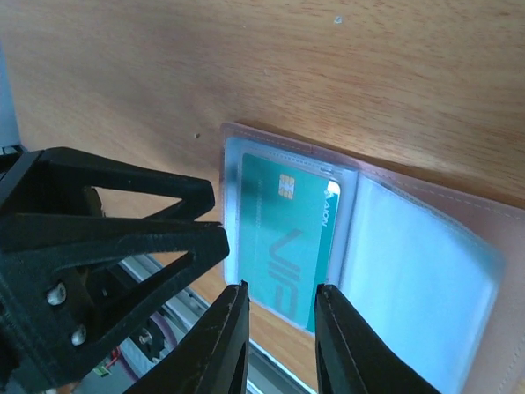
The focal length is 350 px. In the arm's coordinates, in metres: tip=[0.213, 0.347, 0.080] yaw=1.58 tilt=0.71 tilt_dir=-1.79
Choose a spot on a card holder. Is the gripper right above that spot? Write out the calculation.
Card holder: at (425, 294)
Where the gripper would land: (377, 230)
Error right in the image ≈ 0.024 m
Error up in the image ≈ -0.015 m
Image right, in the arm's axes = (cos(yaw), sin(yaw)) = (cos(1.58), sin(1.58)) = (-0.009, 1.000)
Image up, in the arm's axes = (-sin(yaw), cos(yaw)) = (-1.000, -0.009)
Move = error right · image right + error up · image up = 0.024 · (-0.009, 1.000) + (-0.015) · (-1.000, -0.009) = (0.015, 0.024) m
New position = tip + move = (0.213, 0.347) + (0.015, 0.024) = (0.228, 0.371) m
Length of the move = √(0.015² + 0.024²) = 0.028 m
Lined up (within 0.02 m)? 0.028 ≥ 0.02, so no
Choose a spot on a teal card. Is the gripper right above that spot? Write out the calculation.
Teal card: at (288, 204)
Where the gripper would land: (377, 230)
Error right in the image ≈ -0.044 m
Error up in the image ≈ 0.001 m
Image right, in the arm's axes = (cos(yaw), sin(yaw)) = (cos(1.58), sin(1.58)) = (-0.009, 1.000)
Image up, in the arm's axes = (-sin(yaw), cos(yaw)) = (-1.000, -0.009)
Move = error right · image right + error up · image up = -0.044 · (-0.009, 1.000) + 0.001 · (-1.000, -0.009) = (-0.001, -0.044) m
New position = tip + move = (0.213, 0.347) + (-0.001, -0.044) = (0.212, 0.303) m
Length of the move = √((-0.001)² + (-0.044)²) = 0.044 m
Lined up (within 0.02 m)? 0.044 ≥ 0.02, so no
